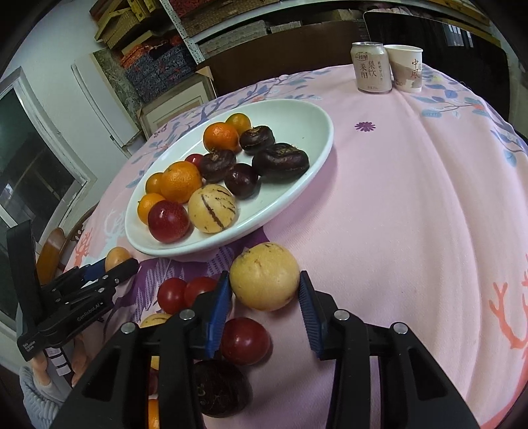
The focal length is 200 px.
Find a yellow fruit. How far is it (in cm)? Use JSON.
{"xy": [264, 276], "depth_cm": 10.5}
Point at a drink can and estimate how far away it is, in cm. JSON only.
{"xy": [369, 68], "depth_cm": 21.5}
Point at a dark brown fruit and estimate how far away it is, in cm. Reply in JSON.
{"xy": [218, 390], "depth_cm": 8.3}
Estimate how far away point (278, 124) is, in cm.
24.0
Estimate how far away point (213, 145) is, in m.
0.217
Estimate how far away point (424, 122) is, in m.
0.169
